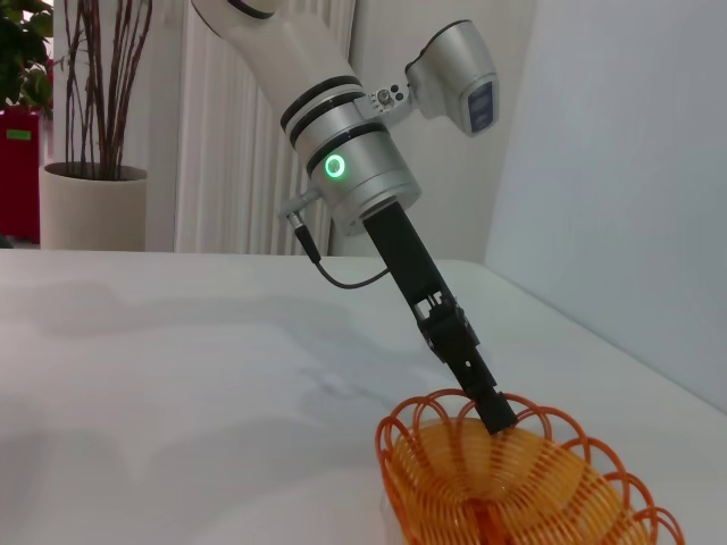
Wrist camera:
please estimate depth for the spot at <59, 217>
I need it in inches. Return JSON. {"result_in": 80.4}
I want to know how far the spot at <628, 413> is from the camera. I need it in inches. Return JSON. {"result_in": 20.0}
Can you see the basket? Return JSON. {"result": true}
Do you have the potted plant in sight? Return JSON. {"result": true}
